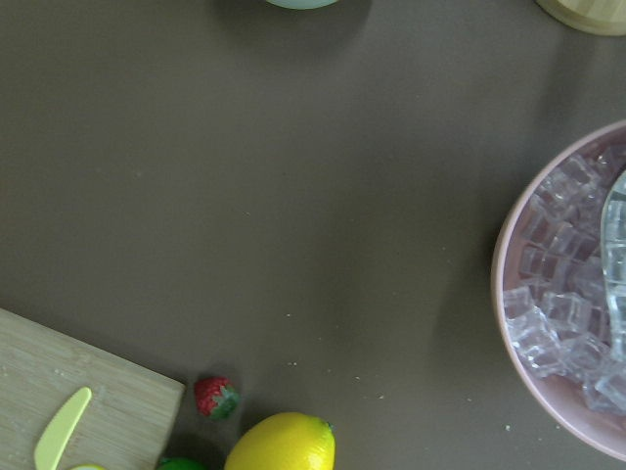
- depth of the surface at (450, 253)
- Depth: 35.6 cm.
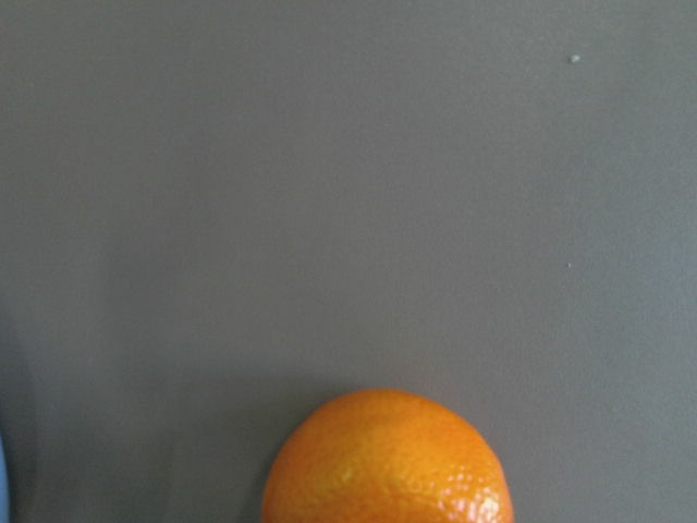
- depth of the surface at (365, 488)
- Depth: 13.4 cm.
